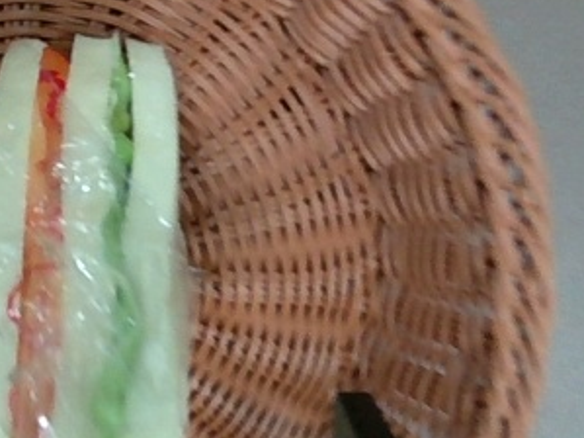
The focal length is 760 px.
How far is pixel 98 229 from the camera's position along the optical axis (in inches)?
6.82

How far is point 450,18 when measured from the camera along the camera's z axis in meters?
0.196

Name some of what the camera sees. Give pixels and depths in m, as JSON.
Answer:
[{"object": "sandwich", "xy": [71, 335], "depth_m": 0.161}]

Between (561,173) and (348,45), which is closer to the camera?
(348,45)

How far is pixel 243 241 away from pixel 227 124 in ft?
0.124

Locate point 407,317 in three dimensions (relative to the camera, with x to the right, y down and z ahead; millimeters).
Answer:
(35, 30, 244)

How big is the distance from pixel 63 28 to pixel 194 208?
6.8cm

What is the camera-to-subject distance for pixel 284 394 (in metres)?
0.255

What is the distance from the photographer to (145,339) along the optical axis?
167 mm

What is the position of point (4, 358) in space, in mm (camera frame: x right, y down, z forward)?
(-61, 30, 156)

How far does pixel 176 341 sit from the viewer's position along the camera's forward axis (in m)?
0.174

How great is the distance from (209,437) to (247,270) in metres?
0.059

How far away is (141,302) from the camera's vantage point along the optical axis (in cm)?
17.1

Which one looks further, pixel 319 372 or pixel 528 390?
pixel 319 372

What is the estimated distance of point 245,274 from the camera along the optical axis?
243 mm

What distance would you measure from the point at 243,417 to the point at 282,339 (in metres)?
0.030

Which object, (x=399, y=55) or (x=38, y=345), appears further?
(x=399, y=55)

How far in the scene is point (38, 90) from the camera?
186mm
